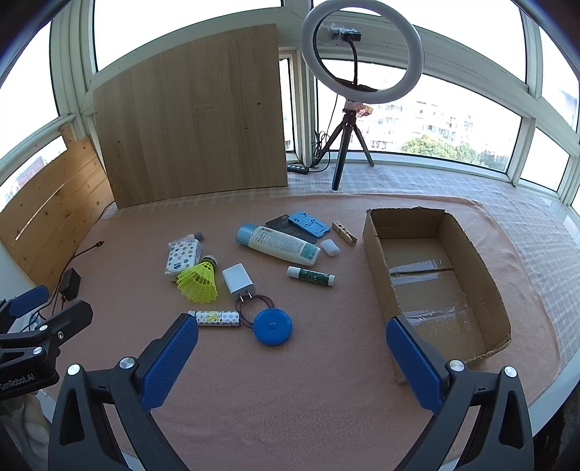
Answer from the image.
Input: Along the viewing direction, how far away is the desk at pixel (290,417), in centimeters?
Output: 20.2 centimeters, roughly.
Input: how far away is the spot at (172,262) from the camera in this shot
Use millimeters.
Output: 339 millimeters, roughly.
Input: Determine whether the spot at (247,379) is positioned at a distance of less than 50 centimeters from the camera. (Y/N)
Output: Y
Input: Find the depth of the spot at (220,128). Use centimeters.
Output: Its depth is about 44.0 centimeters.
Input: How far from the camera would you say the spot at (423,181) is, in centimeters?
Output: Maybe 53.2 centimeters.
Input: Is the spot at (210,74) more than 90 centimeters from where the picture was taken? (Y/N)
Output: N
